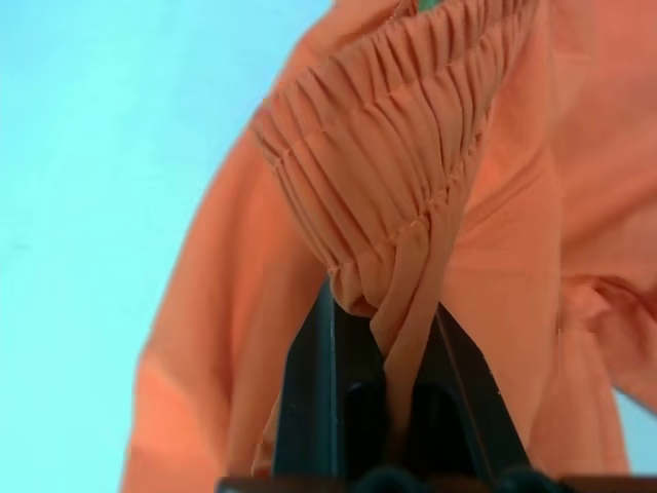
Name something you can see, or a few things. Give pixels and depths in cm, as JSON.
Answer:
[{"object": "gathered waistband", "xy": [390, 154], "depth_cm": 6.2}]

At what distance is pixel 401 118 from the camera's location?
0.06m

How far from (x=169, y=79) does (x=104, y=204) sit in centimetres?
7.3

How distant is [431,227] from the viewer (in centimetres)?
6.2

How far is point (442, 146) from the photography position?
0.06 meters

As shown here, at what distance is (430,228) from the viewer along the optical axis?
0.06m

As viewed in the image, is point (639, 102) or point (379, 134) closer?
point (379, 134)

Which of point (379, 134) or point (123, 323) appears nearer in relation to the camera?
point (379, 134)

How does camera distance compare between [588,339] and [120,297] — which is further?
[120,297]

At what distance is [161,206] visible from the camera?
191mm

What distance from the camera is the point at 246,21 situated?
0.684 feet

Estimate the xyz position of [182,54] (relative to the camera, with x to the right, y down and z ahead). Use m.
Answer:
(-0.076, -0.102, 0.213)

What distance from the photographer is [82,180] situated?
0.677ft

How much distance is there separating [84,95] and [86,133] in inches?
0.98

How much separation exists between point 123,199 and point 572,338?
196 millimetres

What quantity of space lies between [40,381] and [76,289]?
0.04 metres

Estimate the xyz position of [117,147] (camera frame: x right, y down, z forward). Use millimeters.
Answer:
(-107, -51, 207)

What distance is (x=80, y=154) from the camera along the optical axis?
0.692 feet
